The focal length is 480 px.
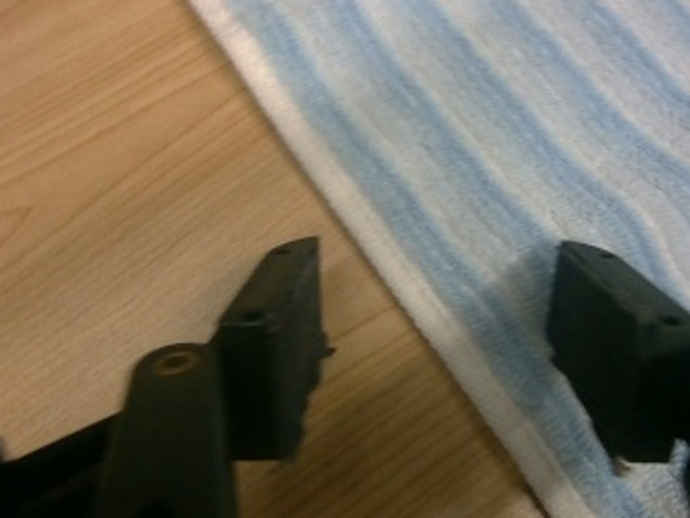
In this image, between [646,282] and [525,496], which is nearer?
[646,282]

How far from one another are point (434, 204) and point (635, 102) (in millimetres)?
61

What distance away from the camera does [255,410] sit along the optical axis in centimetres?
7.1

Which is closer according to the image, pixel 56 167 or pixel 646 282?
pixel 646 282

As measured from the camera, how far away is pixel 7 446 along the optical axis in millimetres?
109

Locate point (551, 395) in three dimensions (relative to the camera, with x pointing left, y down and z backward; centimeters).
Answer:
(-4.6, 3.0, -10.3)

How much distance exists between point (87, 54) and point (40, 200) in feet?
0.135

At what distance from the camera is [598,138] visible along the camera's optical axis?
4.59 inches

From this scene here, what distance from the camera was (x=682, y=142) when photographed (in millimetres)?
115

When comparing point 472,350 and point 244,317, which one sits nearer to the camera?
point 244,317

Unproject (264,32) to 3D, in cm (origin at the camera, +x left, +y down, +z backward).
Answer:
(2.1, -6.1, -13.1)

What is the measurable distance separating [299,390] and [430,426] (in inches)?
1.53

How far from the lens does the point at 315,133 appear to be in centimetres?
12.2

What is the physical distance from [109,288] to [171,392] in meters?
0.063

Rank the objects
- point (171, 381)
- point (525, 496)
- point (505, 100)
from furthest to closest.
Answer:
point (505, 100) → point (525, 496) → point (171, 381)

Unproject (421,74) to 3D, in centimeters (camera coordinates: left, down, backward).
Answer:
(-2.0, -4.8, -12.5)

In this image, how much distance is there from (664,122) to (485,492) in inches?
4.01

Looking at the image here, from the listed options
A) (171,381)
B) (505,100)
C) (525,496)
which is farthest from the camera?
(505,100)

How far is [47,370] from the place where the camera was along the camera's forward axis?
11.3 centimetres

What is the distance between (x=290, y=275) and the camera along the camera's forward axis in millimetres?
82

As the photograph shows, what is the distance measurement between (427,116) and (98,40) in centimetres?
9.0

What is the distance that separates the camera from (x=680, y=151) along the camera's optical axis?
0.375 feet

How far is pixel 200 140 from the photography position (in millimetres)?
124
